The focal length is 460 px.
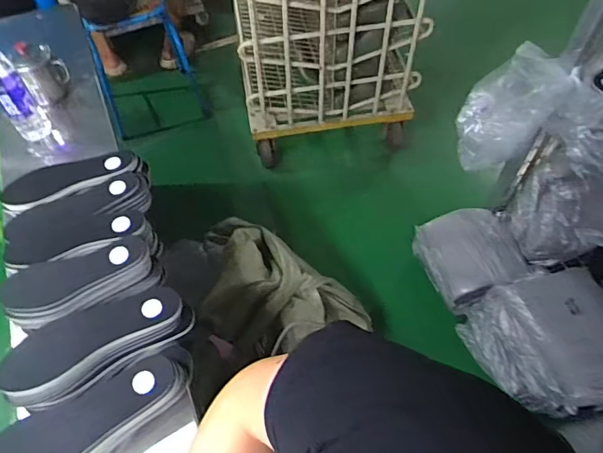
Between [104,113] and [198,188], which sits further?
[198,188]

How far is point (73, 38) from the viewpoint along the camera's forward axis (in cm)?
108.4

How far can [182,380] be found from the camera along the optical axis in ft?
2.046

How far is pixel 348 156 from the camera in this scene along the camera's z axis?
1720mm

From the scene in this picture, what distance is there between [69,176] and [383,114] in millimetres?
1125

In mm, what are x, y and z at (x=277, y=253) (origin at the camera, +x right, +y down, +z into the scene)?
(-64, 68, 1159)

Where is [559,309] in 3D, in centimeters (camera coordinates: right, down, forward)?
(59.7, 19.1, 107.7)

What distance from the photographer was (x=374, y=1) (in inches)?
52.12

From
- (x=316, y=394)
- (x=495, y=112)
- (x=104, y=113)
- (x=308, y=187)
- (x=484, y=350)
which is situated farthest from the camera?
(x=308, y=187)

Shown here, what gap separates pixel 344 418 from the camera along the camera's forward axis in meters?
0.247

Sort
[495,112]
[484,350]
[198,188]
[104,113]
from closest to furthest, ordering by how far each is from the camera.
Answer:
[104,113], [495,112], [484,350], [198,188]

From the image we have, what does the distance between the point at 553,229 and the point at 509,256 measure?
0.133 metres

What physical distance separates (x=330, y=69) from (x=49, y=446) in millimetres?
1292

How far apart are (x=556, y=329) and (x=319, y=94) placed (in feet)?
3.333

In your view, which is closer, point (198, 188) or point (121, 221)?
point (121, 221)

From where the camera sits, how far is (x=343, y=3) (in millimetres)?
1318

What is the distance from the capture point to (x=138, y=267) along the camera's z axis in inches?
27.10

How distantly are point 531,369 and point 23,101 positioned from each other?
1.247 meters

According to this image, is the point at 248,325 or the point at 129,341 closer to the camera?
the point at 129,341

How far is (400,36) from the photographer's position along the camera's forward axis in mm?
1519

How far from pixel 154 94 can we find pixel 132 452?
5.682 feet

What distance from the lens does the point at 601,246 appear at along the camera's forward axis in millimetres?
1313

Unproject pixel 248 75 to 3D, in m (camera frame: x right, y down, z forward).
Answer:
(-0.195, -0.552, 1.661)
